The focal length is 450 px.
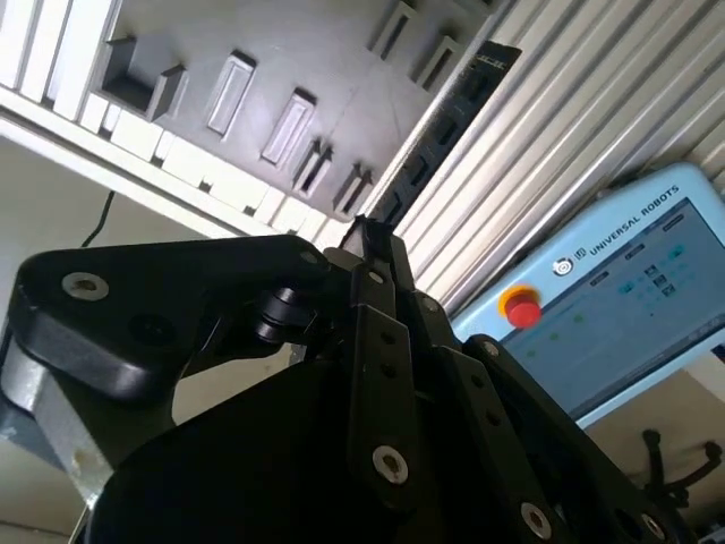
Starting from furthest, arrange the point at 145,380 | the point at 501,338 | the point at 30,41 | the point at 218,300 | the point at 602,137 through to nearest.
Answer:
the point at 501,338 > the point at 602,137 > the point at 30,41 > the point at 218,300 > the point at 145,380

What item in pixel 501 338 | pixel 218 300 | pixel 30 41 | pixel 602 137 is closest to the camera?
pixel 218 300

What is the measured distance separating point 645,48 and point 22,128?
0.46 m

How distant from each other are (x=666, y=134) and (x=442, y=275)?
215 mm

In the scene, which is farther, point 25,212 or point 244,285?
point 25,212

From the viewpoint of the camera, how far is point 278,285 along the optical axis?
101mm

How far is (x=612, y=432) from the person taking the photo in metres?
1.83

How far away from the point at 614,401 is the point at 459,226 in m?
0.27

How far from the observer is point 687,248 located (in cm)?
38.4

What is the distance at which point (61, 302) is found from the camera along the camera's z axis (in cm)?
6.7

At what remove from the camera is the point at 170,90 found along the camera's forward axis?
0.30m

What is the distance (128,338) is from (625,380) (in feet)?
1.68

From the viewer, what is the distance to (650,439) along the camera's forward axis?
1838 millimetres

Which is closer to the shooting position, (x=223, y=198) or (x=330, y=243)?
(x=223, y=198)

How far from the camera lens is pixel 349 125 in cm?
33.4

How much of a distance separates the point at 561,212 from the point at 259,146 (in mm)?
261

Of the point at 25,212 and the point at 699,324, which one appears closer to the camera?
the point at 25,212

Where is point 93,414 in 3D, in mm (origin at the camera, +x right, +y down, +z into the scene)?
(-38, 21, 64)

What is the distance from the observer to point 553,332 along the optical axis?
0.43 meters

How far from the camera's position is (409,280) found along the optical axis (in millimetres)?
138

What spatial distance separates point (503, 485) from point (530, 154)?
1.117ft

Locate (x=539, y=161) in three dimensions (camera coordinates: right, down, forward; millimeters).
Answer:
(146, -90, 366)

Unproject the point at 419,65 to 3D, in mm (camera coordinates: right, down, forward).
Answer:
(41, -145, 314)
